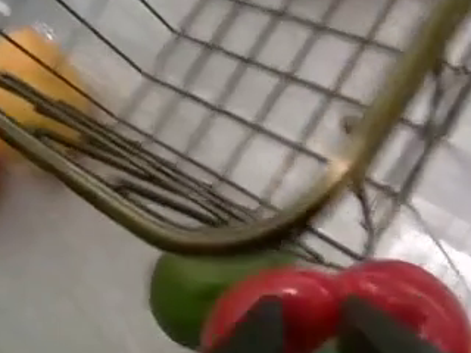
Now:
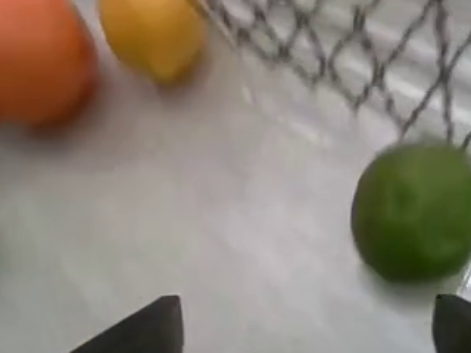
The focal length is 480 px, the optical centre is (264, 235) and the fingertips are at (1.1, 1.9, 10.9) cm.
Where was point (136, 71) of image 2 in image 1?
[25, 157]
